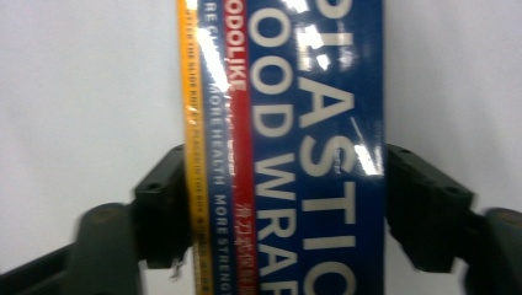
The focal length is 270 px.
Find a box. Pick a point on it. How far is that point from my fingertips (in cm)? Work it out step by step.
Where the fingertips would meet: pixel (281, 162), depth ≈ 11.2 cm
Box: pixel (281, 57), depth ≈ 5.5 cm
Ahead = object depth − fingertip depth = 5.5 − 11.2 = -5.7 cm
Right of the fingertips ≈ -0.5 cm
Down from the fingertips ≈ -2.5 cm
Distance = √(ahead² + right² + down²) = √((-5.7)² + (-0.5)² + (-2.5)²) = 6.2 cm
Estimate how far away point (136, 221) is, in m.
0.064
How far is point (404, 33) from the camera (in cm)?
11.6
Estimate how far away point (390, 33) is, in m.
0.116
